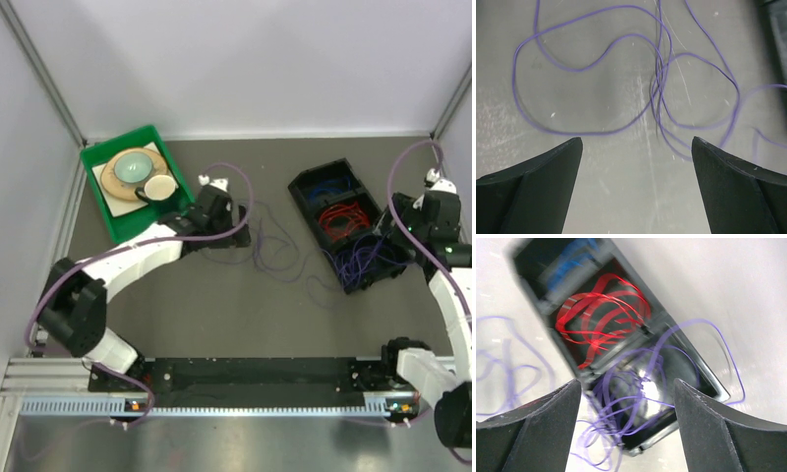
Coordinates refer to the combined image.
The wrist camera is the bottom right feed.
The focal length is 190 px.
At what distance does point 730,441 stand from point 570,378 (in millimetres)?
328

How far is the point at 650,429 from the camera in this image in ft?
0.830

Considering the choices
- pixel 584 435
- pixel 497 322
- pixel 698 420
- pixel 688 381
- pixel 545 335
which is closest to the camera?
pixel 698 420

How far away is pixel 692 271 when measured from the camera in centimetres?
30.4

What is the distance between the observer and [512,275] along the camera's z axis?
1.331 feet

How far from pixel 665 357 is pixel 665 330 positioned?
8.3cm

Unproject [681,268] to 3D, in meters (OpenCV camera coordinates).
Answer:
(0.081, -0.143, 0.309)

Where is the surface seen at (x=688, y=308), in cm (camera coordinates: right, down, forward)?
(9.1, -7.7, 30.4)

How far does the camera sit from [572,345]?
1.098 ft

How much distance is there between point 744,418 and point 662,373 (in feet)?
0.764

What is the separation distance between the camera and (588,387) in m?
0.279

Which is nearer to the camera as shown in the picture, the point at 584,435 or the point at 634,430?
the point at 634,430

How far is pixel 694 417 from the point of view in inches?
3.99

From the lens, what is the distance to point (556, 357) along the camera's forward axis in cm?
36.8

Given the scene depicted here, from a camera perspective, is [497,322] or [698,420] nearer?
[698,420]

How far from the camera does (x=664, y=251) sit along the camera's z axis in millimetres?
318

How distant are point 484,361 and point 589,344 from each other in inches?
10.36
